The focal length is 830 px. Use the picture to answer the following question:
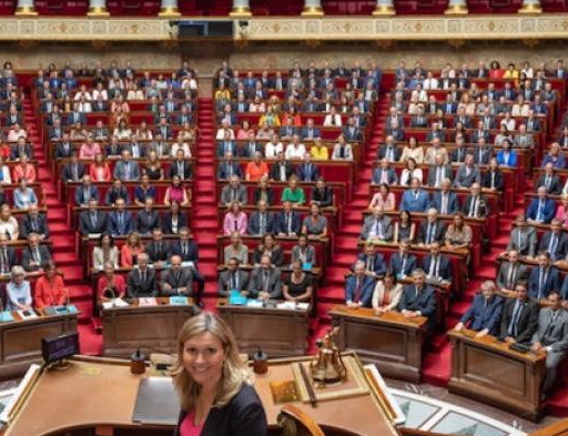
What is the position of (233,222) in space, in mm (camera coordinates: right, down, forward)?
(-727, 62, 11817)

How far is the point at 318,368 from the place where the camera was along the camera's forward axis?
5696 millimetres

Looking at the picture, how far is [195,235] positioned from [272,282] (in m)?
2.65

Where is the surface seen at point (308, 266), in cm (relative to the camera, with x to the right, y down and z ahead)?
(32, 63, 1095)

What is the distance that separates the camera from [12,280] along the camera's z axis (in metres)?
9.72

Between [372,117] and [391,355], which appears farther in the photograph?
[372,117]

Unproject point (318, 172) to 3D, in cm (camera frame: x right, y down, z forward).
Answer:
(54, -72, 1313)

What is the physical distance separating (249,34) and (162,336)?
42.3ft

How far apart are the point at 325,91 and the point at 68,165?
22.0 ft

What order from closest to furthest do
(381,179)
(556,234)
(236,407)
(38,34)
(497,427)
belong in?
(236,407)
(497,427)
(556,234)
(381,179)
(38,34)

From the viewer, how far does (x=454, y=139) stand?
589 inches

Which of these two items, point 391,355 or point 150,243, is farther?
point 150,243

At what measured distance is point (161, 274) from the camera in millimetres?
10636

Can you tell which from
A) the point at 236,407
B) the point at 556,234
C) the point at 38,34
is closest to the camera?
the point at 236,407

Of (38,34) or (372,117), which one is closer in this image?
(372,117)

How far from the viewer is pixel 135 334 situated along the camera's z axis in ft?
32.1

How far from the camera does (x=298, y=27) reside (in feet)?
70.5

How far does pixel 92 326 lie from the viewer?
10.5m

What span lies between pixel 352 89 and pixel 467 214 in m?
6.53

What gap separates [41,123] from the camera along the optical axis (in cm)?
1626

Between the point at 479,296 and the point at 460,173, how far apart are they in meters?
3.80

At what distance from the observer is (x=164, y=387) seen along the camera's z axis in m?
5.15

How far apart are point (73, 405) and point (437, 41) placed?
18.3 meters
